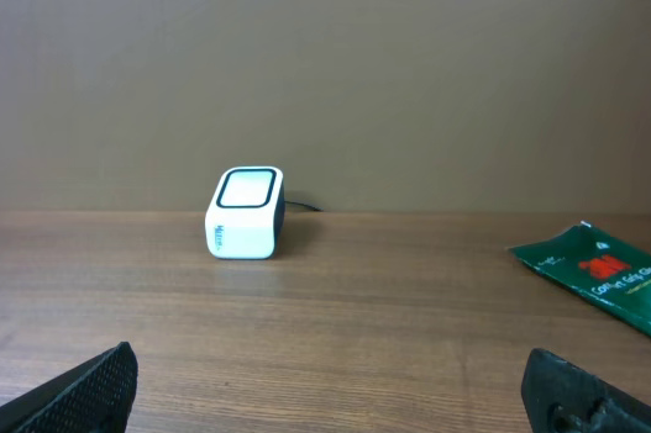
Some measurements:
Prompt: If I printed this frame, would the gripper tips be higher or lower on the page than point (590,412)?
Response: Higher

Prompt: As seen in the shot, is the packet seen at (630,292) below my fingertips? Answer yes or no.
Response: No

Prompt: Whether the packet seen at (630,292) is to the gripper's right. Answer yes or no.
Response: Yes

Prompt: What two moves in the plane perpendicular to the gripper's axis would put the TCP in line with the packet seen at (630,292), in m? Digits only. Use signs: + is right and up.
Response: [0.302, -0.162]

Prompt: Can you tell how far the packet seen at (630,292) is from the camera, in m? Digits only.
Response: 0.401

